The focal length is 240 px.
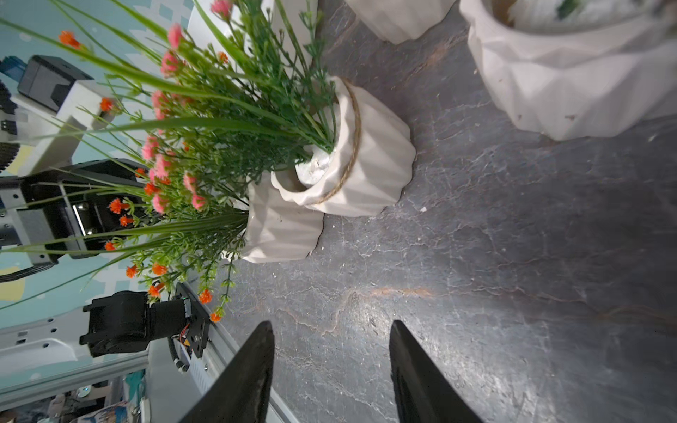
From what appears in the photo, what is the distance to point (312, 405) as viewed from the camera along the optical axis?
234 mm

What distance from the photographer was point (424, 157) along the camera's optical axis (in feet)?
0.597

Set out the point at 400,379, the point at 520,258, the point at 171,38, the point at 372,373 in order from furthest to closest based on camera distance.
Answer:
1. the point at 372,373
2. the point at 520,258
3. the point at 171,38
4. the point at 400,379

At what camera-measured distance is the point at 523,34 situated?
0.270 feet

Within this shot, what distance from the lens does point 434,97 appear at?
0.596ft

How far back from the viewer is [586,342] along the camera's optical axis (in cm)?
11.5

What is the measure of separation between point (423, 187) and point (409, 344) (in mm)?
124

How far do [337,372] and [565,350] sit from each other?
16.6 cm

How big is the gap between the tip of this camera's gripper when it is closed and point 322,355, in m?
0.162

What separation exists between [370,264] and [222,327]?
31.4 centimetres

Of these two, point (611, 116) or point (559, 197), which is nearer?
point (611, 116)

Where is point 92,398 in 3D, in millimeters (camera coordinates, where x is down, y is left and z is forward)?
(790, 1056, 1036)

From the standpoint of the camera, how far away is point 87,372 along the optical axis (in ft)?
2.031

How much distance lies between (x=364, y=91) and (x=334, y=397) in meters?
0.242

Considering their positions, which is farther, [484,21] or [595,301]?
[595,301]

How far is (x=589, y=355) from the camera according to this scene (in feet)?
0.374

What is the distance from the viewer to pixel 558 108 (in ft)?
0.323

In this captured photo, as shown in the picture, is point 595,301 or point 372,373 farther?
point 372,373

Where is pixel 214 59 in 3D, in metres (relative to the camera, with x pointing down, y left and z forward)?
(-0.068, 0.059, 0.119)

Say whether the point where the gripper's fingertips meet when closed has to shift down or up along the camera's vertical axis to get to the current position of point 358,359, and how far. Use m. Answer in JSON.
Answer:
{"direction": "down", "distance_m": 0.072}

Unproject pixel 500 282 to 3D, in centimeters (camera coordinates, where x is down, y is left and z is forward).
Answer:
(4.3, -10.0, 14.1)

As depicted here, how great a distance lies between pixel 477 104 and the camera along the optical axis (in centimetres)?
16.0

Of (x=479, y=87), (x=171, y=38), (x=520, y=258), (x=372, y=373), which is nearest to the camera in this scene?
(x=171, y=38)

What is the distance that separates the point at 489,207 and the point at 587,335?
0.236 ft

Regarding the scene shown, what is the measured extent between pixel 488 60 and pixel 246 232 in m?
0.179

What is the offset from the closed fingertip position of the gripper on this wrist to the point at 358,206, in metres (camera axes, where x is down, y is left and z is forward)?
(-0.051, -0.018, 0.074)

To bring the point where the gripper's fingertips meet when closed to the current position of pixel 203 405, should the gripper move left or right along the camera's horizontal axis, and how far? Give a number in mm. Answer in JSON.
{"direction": "left", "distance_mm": 32}
